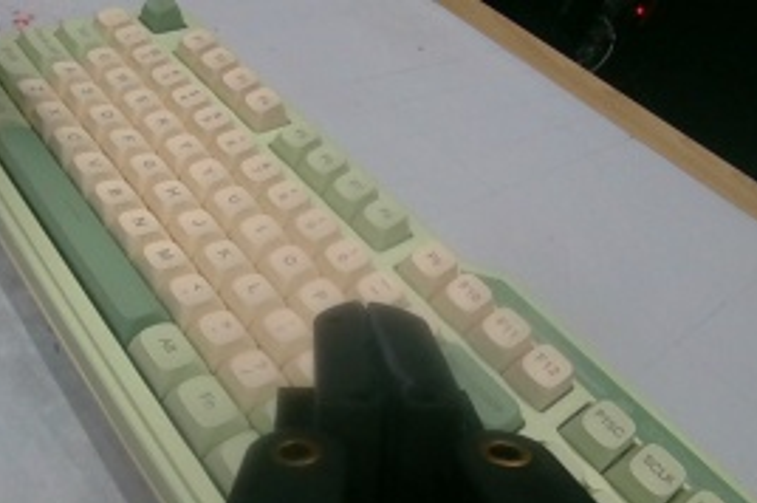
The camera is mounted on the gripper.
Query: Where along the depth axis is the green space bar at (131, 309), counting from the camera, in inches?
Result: 7.9
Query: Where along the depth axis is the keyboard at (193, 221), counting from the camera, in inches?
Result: 9.1
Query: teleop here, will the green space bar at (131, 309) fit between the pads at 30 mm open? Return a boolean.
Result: True
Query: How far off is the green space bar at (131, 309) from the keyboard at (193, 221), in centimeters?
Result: 4.7
